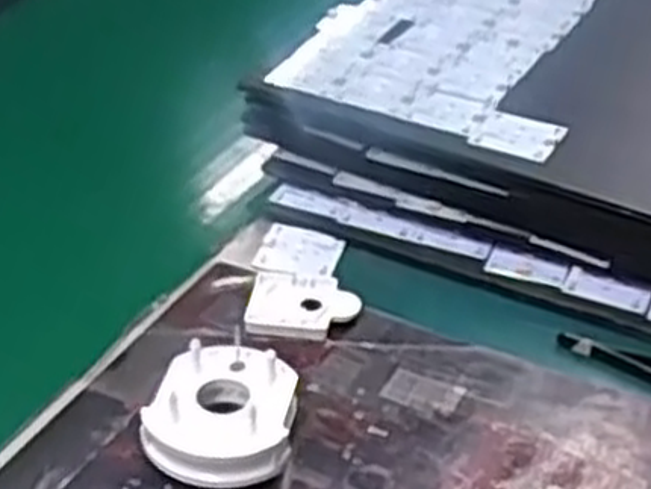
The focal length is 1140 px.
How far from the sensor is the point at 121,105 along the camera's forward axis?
1082 mm

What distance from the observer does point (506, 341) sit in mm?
568

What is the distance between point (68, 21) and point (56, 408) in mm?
569

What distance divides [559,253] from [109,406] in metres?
0.250

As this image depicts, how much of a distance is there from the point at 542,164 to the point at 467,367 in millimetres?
125

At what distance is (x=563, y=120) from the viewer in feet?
2.100

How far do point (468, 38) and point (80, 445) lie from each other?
37.7 cm

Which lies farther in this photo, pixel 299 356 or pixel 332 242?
pixel 332 242

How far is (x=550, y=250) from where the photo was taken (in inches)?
24.03

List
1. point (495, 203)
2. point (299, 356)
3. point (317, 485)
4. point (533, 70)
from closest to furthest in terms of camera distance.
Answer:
point (317, 485) < point (299, 356) < point (495, 203) < point (533, 70)

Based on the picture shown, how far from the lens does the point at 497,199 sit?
2.037 feet

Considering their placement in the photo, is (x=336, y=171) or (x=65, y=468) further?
(x=336, y=171)

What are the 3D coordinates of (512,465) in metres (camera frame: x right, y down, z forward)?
(0.082, 0.097, 0.496)

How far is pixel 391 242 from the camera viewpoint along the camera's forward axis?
633mm

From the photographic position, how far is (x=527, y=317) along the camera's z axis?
0.584 m

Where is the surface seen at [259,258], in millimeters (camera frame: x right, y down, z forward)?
(-36, 8, 619)

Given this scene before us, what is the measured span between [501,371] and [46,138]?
0.580m

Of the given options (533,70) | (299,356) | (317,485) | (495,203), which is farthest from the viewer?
(533,70)

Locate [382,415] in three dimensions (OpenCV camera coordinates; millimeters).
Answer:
(26, 79, 522)

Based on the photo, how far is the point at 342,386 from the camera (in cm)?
53.7

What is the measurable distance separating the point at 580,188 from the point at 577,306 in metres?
0.060

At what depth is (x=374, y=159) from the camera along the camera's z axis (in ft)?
2.148

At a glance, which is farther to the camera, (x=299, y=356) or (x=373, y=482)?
(x=299, y=356)
